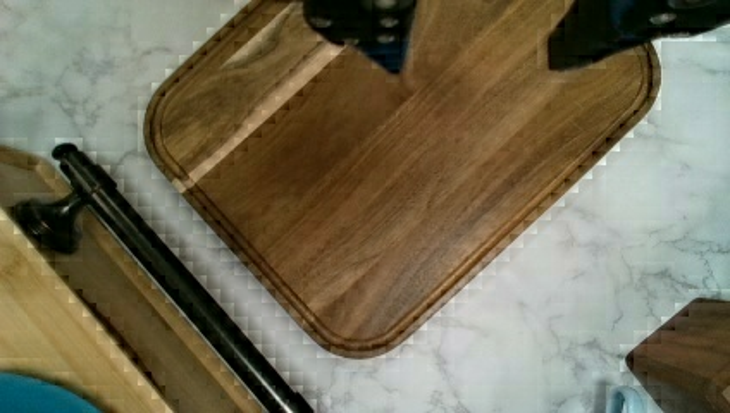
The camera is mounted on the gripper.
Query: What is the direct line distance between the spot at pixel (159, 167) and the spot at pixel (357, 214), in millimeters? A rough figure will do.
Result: 179
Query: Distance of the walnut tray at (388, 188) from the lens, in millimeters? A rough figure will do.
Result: 459
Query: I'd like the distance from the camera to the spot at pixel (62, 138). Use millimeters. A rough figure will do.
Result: 481
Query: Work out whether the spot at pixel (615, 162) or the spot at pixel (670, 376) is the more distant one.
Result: spot at pixel (615, 162)
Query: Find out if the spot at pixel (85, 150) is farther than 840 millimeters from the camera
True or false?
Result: false
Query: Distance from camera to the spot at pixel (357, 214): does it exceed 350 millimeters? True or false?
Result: true
